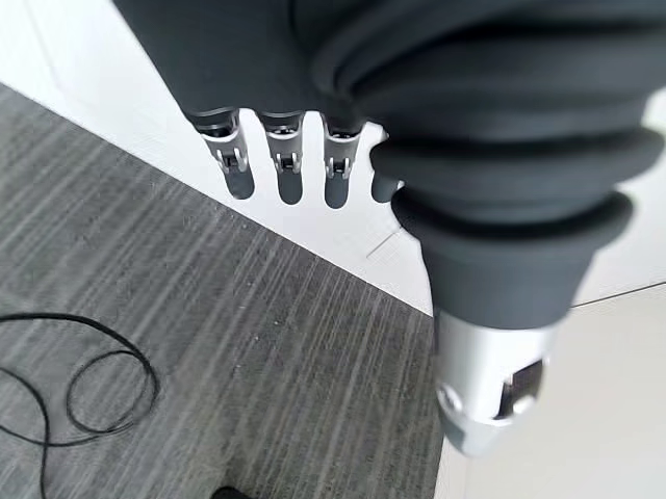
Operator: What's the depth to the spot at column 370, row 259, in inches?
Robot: About 31.5 in
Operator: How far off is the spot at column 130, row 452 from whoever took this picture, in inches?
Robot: About 23.0 in
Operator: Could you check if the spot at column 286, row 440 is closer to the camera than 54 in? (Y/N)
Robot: Y
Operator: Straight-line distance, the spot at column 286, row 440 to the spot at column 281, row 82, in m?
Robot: About 0.743 m
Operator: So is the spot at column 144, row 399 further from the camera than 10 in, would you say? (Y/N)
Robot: Y
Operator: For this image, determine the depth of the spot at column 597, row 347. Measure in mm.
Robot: About 567 mm
